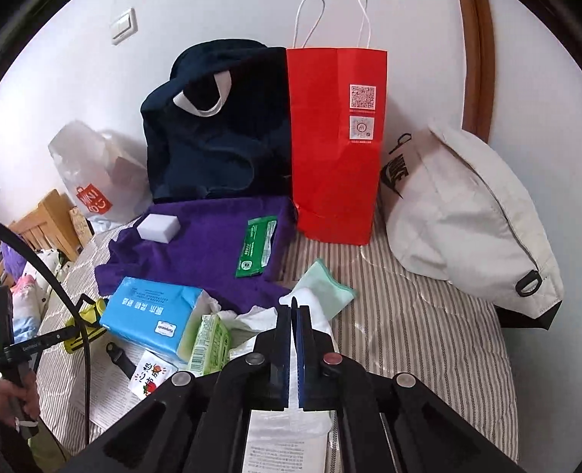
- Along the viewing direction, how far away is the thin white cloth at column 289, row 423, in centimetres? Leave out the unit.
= 17.7
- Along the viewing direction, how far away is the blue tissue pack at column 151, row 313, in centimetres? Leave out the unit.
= 22.9
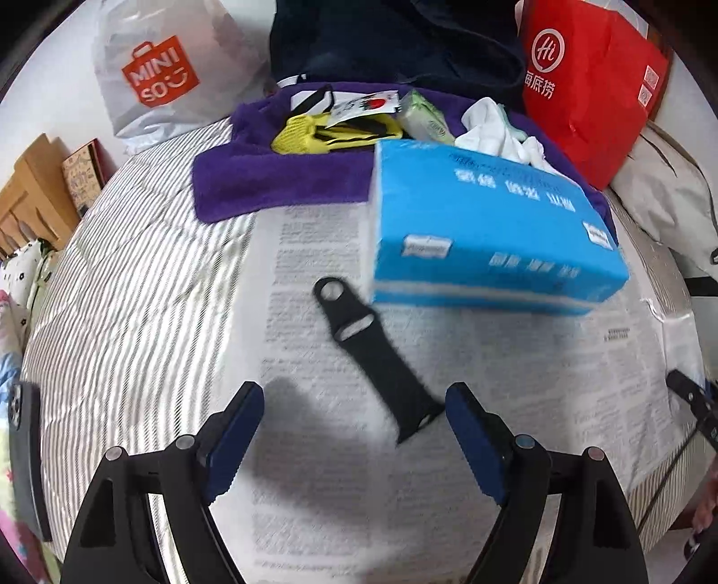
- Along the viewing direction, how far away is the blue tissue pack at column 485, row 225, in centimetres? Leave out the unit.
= 10.3
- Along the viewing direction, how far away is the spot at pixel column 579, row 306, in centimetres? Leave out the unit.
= 13.3
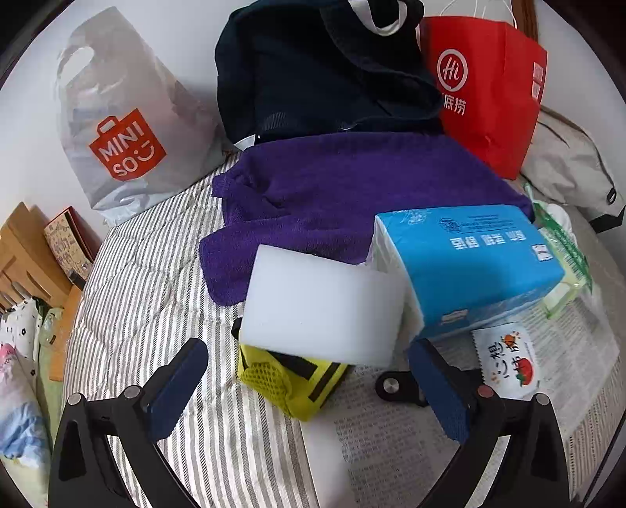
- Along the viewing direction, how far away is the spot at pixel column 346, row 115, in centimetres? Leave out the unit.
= 32.4
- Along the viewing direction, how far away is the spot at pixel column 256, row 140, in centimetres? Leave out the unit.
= 29.7
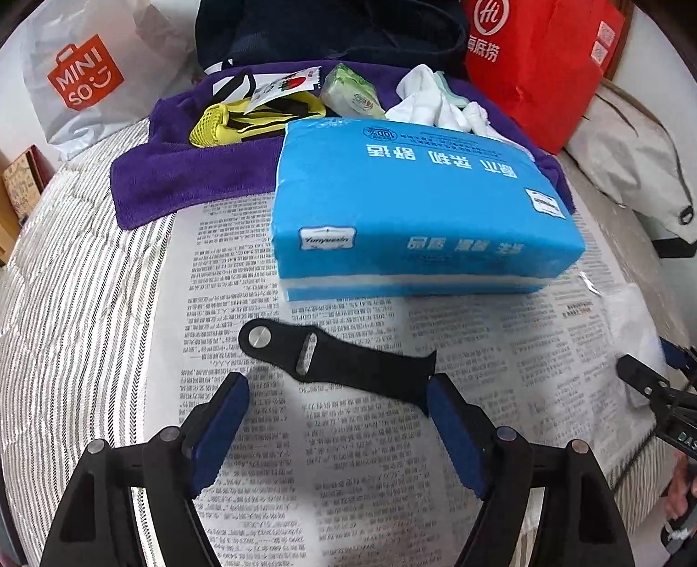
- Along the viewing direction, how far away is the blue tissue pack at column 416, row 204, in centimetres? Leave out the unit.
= 10.1
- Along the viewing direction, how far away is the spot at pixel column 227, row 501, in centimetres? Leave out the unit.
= 8.4
